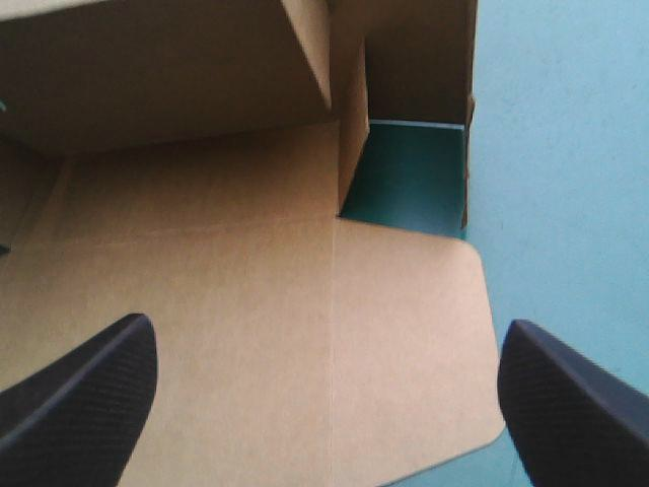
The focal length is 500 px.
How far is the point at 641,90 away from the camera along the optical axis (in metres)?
0.37

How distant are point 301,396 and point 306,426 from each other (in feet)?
0.06

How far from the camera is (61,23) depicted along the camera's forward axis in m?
0.29

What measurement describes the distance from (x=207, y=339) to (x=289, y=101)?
18.4 centimetres

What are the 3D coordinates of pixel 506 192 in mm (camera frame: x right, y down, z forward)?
(127, -19, 349)

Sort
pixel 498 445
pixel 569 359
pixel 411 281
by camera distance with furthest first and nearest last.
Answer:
pixel 411 281 → pixel 498 445 → pixel 569 359

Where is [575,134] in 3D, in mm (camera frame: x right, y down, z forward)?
(182, -61, 364)

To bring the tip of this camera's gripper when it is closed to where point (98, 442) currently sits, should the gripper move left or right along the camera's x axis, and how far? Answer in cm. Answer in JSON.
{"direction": "left", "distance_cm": 4.3}

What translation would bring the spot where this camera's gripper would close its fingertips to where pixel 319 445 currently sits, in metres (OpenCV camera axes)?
(-0.003, 0.095, 0.162)

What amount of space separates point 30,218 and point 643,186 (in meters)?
0.46

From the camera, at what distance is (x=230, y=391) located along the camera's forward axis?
1.019 feet

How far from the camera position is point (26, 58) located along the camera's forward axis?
317 millimetres

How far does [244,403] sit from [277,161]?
7.38 inches

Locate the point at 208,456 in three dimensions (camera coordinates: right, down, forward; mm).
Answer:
(-66, 137, 293)

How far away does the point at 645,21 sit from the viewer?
1.343ft

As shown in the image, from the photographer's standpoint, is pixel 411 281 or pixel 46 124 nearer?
pixel 411 281

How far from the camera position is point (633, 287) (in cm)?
29.8

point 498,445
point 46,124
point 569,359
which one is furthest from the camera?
point 46,124

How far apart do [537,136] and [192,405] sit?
0.30 m

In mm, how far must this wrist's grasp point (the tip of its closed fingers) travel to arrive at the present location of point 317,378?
193

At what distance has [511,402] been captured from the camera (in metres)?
0.12

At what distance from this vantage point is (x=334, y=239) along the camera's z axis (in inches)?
13.99

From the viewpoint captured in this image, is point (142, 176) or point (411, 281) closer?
point (411, 281)

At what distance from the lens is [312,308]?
12.98 inches

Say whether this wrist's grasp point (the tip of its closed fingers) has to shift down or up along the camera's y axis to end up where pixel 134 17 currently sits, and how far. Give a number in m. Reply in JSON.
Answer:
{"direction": "up", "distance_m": 0.147}

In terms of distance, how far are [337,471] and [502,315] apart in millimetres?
131

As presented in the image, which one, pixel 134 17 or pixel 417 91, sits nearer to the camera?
pixel 134 17
